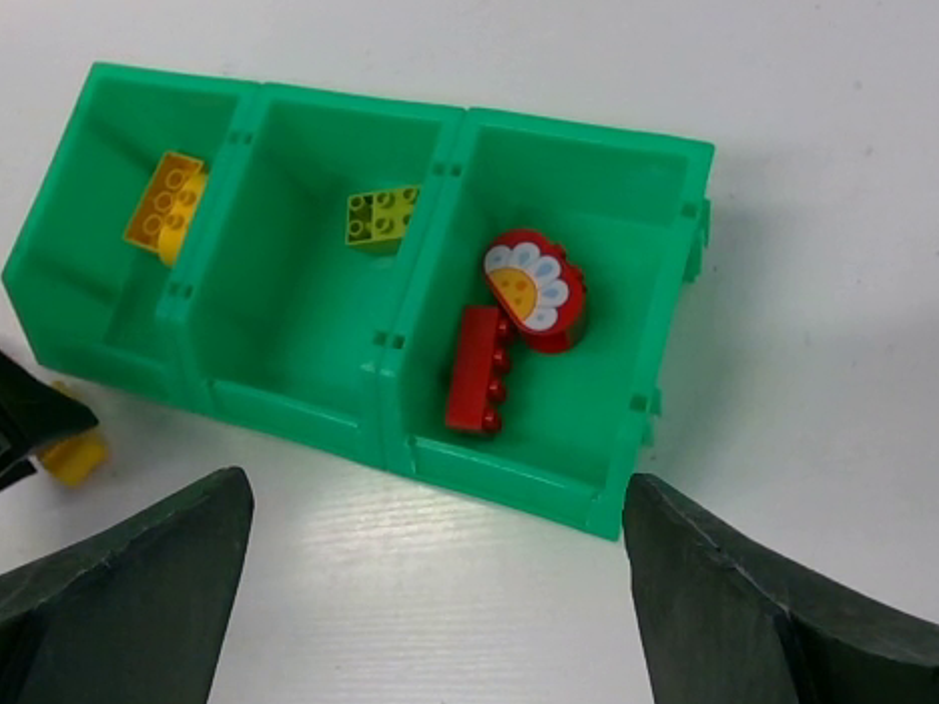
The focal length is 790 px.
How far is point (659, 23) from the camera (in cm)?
45.4
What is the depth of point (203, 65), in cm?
54.2
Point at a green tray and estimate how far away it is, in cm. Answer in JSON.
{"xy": [305, 337], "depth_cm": 46.3}
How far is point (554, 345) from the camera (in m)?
0.41
